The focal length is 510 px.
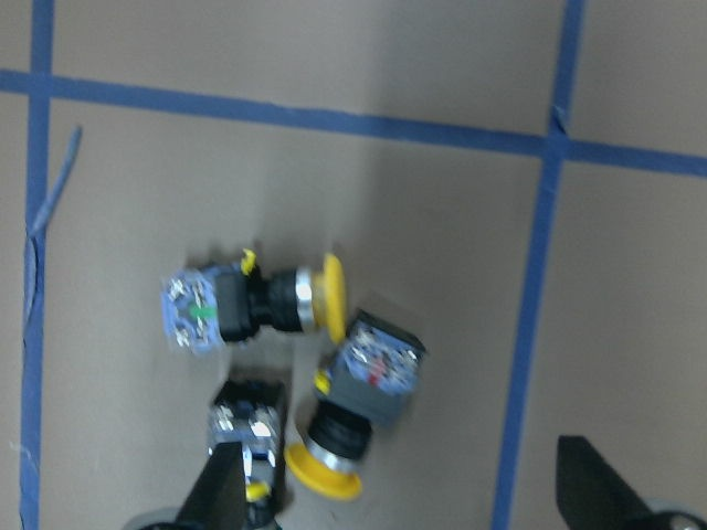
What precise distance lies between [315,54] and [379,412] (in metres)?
0.169

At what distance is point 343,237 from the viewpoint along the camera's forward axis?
25.2cm

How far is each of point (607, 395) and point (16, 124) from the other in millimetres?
321

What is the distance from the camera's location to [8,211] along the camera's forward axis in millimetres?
245

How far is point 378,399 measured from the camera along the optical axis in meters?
0.233

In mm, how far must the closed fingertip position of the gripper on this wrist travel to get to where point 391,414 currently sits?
75

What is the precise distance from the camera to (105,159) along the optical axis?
244mm

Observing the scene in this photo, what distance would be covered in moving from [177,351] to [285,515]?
104mm

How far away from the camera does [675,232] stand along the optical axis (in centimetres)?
25.6

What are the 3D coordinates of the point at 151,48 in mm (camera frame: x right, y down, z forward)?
(-95, -102, 238)

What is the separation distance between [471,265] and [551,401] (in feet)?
0.274

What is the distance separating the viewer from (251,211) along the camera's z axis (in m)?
0.249

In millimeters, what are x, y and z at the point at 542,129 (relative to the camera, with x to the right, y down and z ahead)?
(90, -66, 248)

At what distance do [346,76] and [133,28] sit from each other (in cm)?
10.1

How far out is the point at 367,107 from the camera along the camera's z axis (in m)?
0.244

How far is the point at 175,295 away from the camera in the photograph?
0.746 feet

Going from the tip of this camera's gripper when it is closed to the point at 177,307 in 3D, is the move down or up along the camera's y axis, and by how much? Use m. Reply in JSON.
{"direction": "up", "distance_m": 0.040}

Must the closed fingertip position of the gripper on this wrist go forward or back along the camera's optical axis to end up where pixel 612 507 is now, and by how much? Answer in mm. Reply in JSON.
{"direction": "back", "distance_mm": 48}

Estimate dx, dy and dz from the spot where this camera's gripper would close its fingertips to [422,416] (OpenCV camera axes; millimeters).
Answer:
(22, 20, 105)

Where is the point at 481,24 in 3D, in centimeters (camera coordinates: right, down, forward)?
(5.9, -11.4, 24.1)

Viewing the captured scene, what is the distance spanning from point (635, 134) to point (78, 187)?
0.270 meters

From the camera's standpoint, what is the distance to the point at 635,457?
0.888 feet
